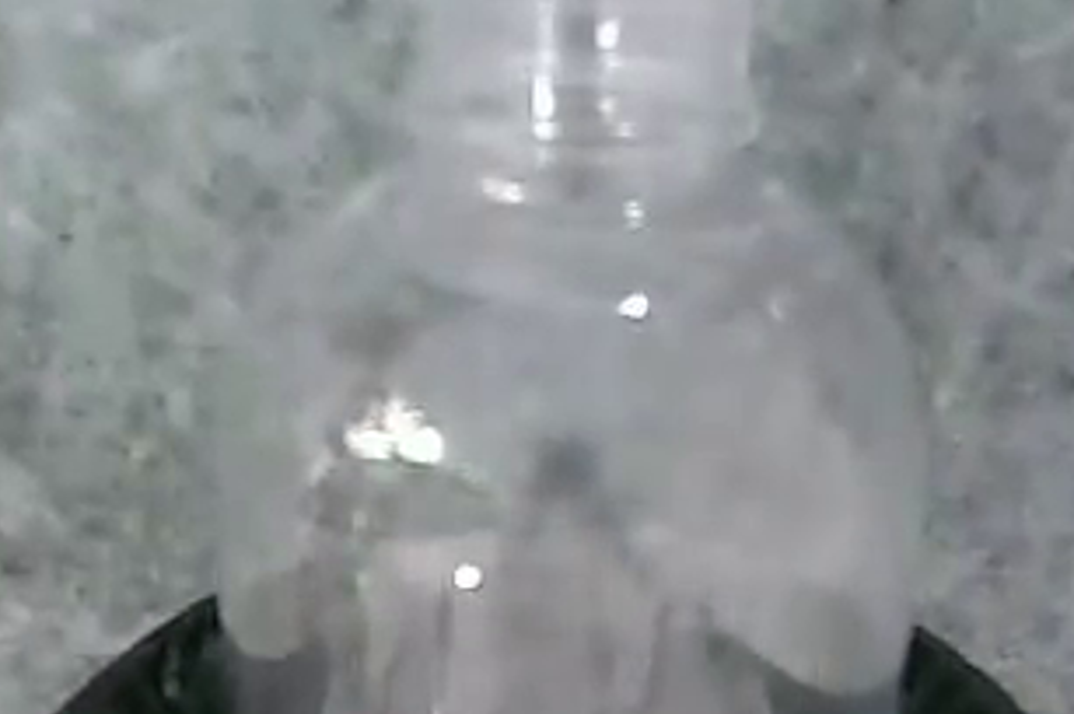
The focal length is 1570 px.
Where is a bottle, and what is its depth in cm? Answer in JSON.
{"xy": [568, 463], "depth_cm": 11.2}
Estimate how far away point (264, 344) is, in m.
0.117
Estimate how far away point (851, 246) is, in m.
0.120
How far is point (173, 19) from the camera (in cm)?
11.4
